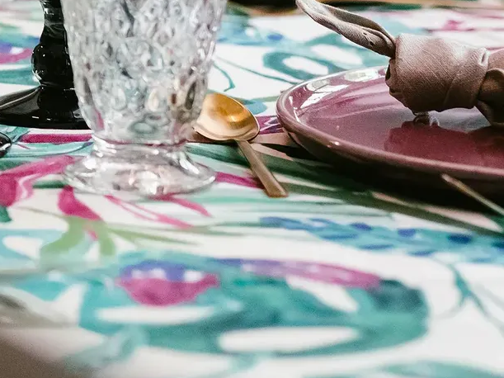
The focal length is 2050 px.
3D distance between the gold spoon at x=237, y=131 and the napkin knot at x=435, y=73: 98 millimetres
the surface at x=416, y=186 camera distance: 881 millimetres
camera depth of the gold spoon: 973 millimetres
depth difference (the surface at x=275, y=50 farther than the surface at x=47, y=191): 267 millimetres
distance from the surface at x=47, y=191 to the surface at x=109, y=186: 27 millimetres
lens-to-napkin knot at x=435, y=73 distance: 945 millimetres
